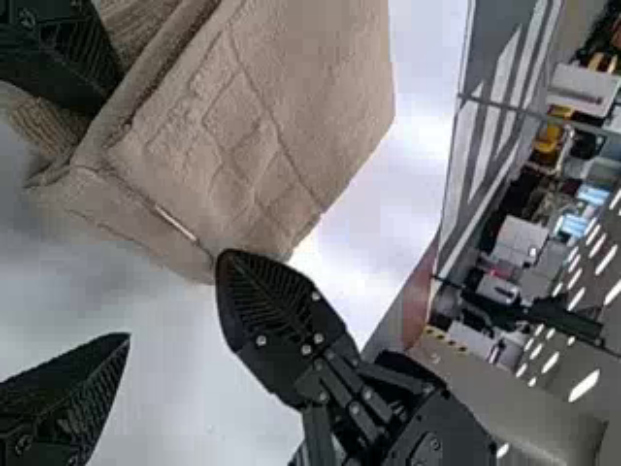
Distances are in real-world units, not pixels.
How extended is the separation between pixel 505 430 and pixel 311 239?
5.688m

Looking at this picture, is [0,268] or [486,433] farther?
[486,433]

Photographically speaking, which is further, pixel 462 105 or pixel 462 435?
pixel 462 105

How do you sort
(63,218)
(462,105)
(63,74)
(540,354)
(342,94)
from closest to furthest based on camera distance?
1. (63,74)
2. (63,218)
3. (342,94)
4. (462,105)
5. (540,354)

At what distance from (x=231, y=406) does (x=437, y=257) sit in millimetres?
5139

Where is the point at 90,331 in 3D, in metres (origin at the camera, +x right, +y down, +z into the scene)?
(-0.118, 0.053, 0.221)

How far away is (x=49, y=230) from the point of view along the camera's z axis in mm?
181

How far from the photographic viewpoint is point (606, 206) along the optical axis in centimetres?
891.9

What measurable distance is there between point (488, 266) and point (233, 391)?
8450 mm

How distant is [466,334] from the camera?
6.479 meters

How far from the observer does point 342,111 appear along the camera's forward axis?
0.856 ft

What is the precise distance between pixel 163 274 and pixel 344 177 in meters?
0.138

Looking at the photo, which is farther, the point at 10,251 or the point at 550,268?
the point at 550,268

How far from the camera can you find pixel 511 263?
312.26 inches

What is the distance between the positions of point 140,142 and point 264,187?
8.7cm

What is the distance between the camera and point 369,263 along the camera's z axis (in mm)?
583

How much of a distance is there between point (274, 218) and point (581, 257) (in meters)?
10.168

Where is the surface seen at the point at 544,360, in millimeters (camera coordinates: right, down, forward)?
(4163, 2267, 7597)

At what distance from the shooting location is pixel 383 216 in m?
0.551

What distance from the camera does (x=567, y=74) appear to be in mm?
6326

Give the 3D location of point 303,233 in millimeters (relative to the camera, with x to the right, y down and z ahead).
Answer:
(-5, 1, 292)

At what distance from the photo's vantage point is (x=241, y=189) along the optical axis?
9.04 inches

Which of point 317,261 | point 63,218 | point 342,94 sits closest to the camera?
point 63,218
